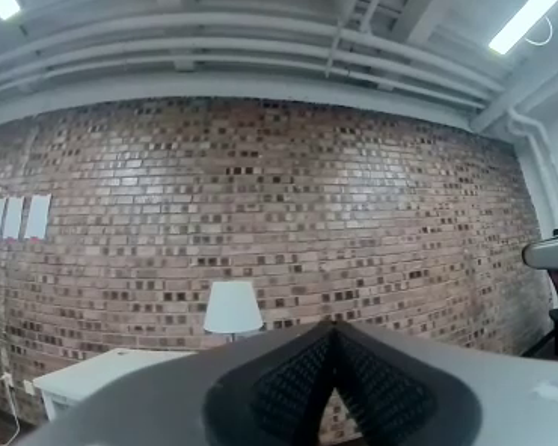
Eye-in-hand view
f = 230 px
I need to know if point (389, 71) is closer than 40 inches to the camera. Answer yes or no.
no
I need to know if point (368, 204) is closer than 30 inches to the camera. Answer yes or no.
no
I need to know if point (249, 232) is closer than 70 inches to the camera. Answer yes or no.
yes
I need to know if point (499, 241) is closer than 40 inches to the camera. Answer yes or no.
no
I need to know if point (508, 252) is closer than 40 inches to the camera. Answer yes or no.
no
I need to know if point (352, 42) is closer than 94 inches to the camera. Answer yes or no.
yes
